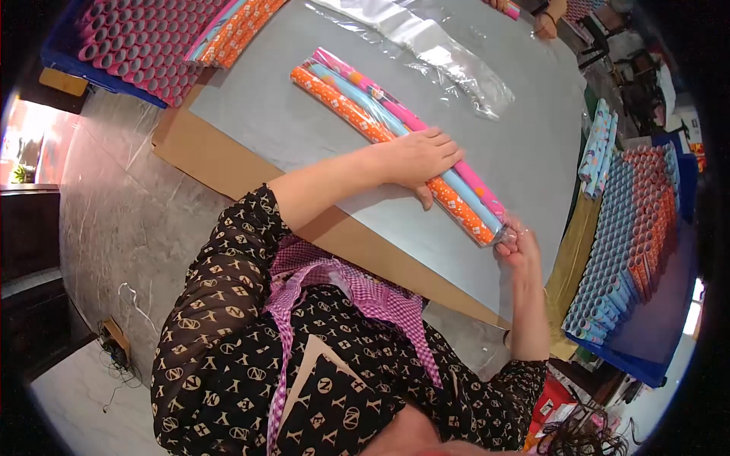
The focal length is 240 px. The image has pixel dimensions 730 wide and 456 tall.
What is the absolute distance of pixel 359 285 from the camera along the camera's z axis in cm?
30.2

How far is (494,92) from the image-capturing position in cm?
35.8

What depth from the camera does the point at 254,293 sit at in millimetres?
206

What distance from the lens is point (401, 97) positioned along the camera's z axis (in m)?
0.391

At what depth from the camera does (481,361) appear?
1.020 metres

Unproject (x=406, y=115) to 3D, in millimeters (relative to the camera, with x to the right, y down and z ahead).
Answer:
(86, -186, 356)

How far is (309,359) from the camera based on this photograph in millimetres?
162

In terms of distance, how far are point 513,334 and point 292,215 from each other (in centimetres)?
42.7

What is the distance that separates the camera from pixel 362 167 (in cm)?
30.1

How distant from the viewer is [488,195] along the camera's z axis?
36.6cm

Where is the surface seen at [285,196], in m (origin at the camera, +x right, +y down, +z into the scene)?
(-0.088, -0.038, 0.287)

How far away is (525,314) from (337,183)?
38.3cm

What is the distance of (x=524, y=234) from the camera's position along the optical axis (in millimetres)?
327

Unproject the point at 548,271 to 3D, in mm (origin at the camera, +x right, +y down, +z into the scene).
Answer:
(448, 105, 398)
